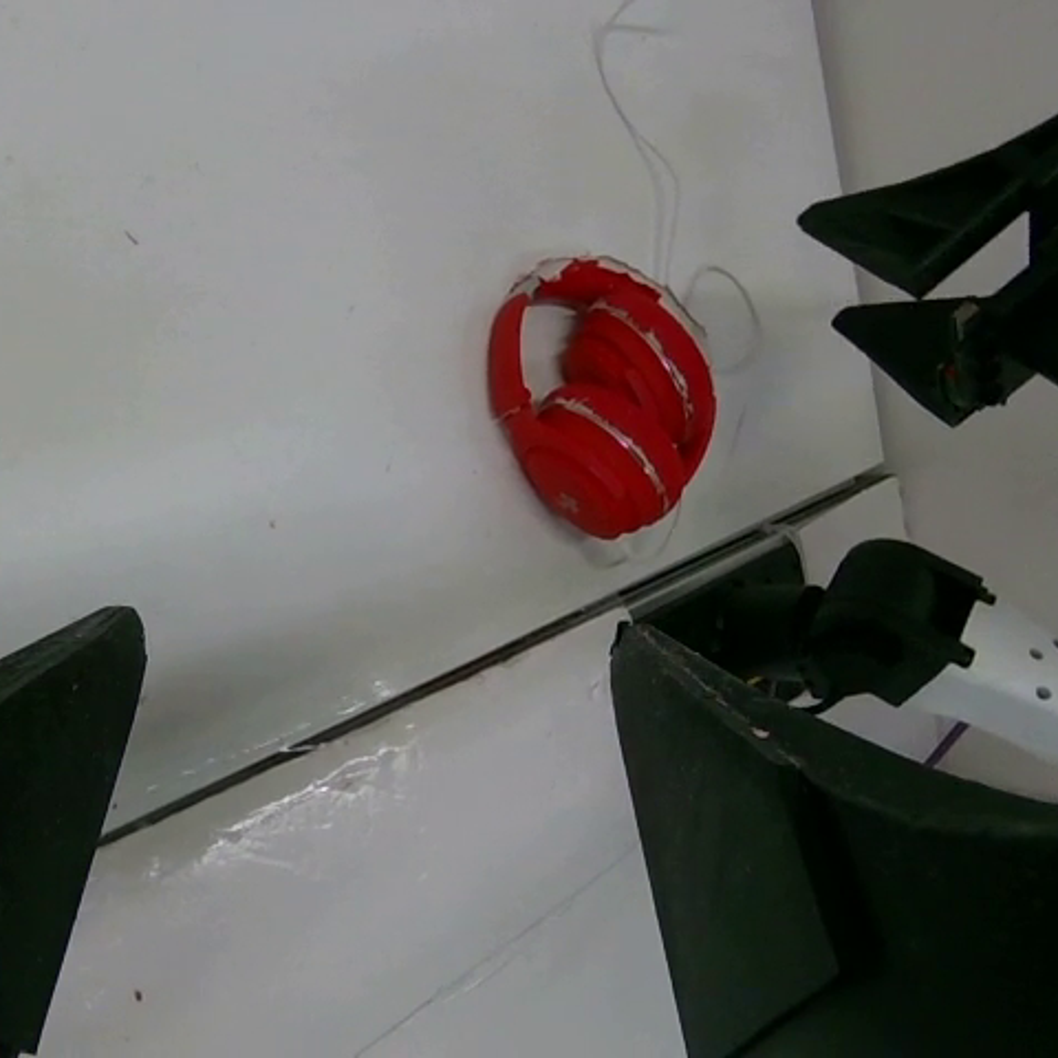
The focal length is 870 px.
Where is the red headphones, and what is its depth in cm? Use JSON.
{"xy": [611, 450], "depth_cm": 43.4}
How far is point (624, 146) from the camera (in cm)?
55.4
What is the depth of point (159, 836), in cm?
35.0
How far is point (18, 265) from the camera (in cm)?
32.7
